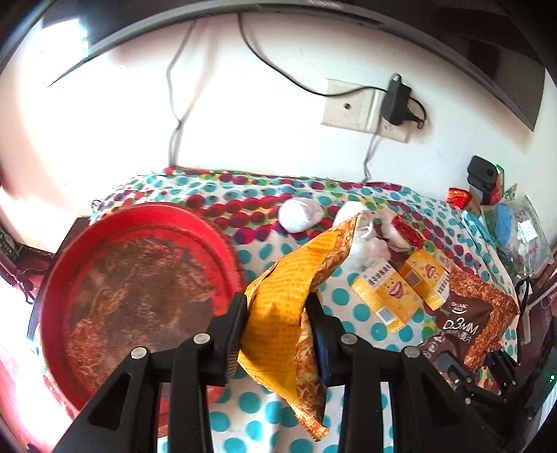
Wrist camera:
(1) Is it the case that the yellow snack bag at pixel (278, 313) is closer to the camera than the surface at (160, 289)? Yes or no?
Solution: Yes
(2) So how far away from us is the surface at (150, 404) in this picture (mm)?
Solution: 45
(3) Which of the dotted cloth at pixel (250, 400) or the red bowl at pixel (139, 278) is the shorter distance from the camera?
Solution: dotted cloth
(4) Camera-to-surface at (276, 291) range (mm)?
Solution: 101
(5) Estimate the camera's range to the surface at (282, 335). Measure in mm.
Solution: 88
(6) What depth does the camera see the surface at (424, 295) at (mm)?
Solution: 242
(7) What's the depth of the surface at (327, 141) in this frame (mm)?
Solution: 354
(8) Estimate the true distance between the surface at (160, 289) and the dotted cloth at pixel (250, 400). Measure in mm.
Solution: 175
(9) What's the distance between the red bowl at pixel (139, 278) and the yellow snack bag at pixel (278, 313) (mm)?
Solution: 250
